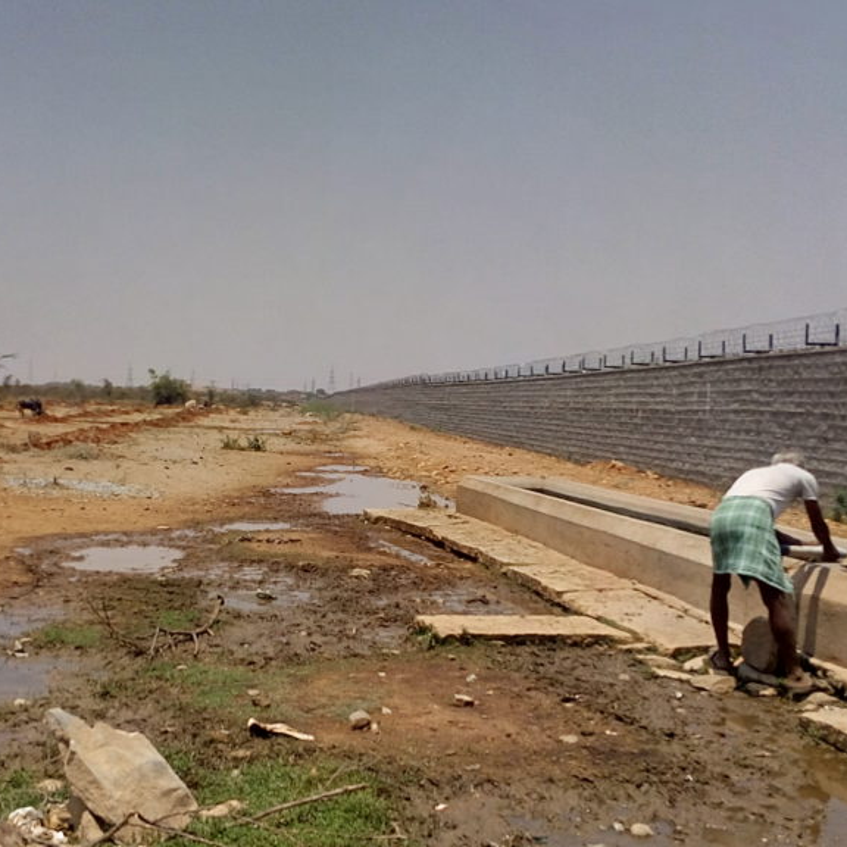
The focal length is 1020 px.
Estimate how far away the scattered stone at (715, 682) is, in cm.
643.4
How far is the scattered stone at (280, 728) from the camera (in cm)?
522.7
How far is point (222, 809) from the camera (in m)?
4.17
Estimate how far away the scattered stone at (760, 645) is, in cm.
652.7
